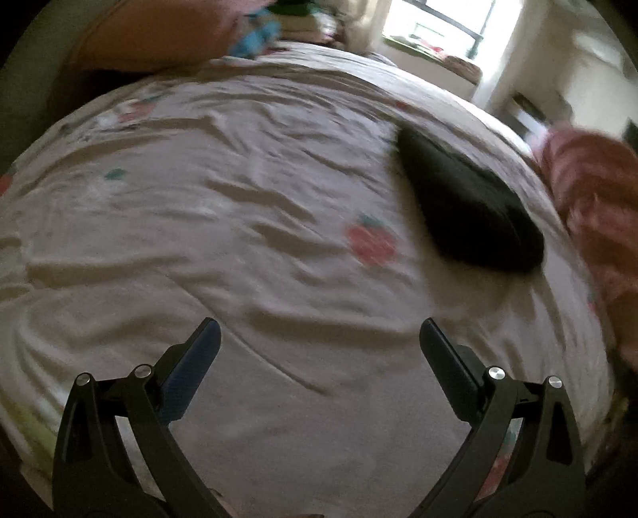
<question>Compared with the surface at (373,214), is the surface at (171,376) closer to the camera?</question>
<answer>Yes</answer>
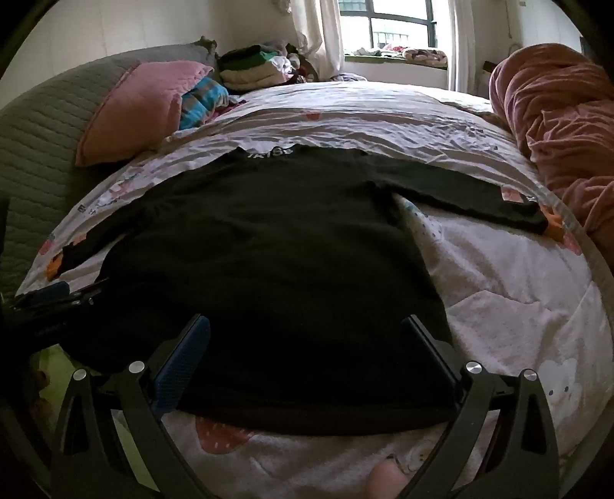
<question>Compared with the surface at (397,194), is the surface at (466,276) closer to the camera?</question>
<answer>Yes</answer>
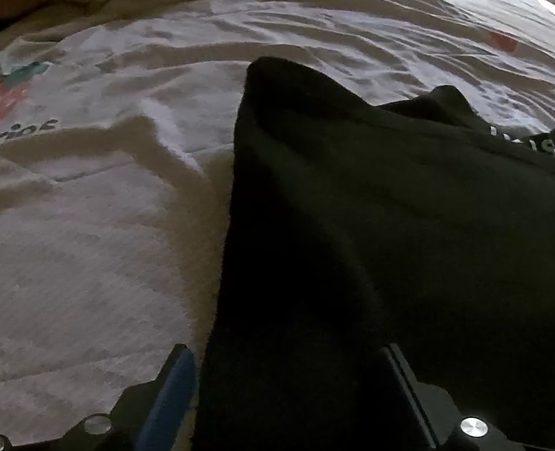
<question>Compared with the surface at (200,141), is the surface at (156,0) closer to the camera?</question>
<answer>No</answer>
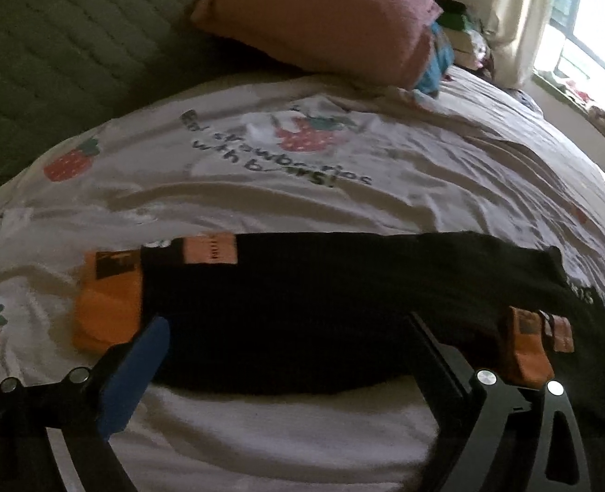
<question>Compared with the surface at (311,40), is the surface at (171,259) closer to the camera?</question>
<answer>Yes</answer>
